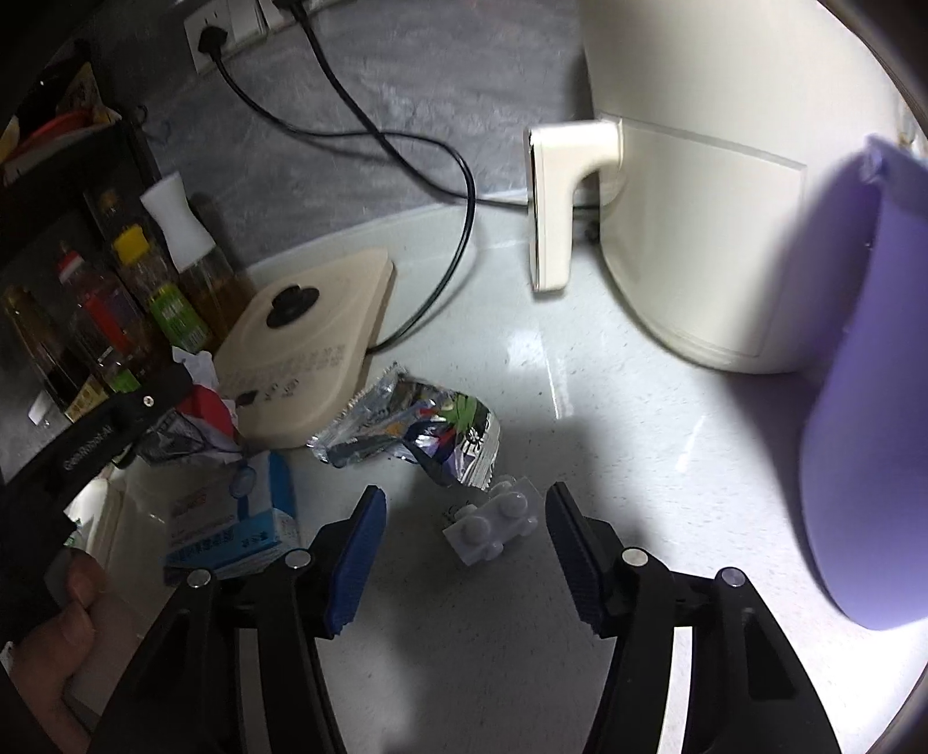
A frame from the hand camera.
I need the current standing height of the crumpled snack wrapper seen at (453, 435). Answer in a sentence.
It stands 0.042 meters high.

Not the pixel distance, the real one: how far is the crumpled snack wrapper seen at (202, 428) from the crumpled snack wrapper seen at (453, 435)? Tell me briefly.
Roughly 0.135 meters.

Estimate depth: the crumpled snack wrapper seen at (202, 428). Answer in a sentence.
It's roughly 0.153 meters from the lens.

